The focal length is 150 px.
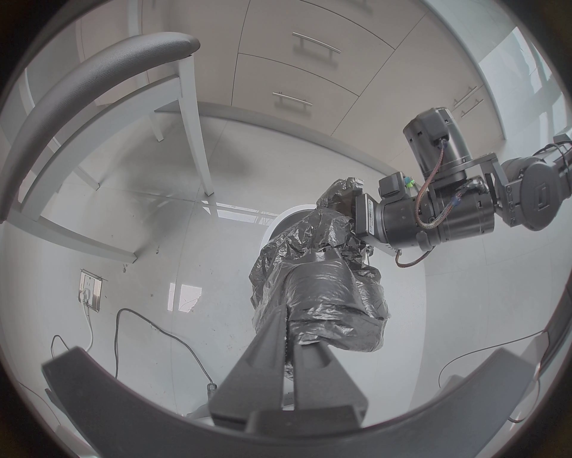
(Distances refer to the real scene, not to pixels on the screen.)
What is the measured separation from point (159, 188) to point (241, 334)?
558mm

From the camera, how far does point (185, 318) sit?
35.9 cm

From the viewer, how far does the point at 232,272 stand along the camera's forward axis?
0.45 m

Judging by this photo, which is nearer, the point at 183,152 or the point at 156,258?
the point at 156,258

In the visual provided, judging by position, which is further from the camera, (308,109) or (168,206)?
(308,109)

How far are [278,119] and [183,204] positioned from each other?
541 mm

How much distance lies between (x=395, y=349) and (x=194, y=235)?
1.00m

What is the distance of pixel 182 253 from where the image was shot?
1.357 ft

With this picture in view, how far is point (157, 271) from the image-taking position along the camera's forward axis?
1.221ft

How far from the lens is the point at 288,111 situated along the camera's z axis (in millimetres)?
533

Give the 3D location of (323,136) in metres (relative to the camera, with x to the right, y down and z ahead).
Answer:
(0.187, -0.460, 0.681)

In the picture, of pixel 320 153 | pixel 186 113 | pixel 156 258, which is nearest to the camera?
pixel 186 113

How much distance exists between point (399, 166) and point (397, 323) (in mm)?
838

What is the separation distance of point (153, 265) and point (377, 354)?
93.0 centimetres

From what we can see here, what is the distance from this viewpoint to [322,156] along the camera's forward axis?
28.56 inches

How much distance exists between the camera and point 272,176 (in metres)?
0.59

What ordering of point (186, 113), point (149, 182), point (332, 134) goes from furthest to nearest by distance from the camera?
point (332, 134), point (149, 182), point (186, 113)

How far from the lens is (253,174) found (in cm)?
57.0

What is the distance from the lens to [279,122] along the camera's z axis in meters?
0.63

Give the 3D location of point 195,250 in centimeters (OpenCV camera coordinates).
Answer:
(-27.8, 6.5, 42.9)

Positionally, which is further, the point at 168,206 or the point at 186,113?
the point at 168,206

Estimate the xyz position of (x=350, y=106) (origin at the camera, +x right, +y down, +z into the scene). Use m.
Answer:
(0.251, -0.478, 0.472)

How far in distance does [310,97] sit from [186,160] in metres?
0.53
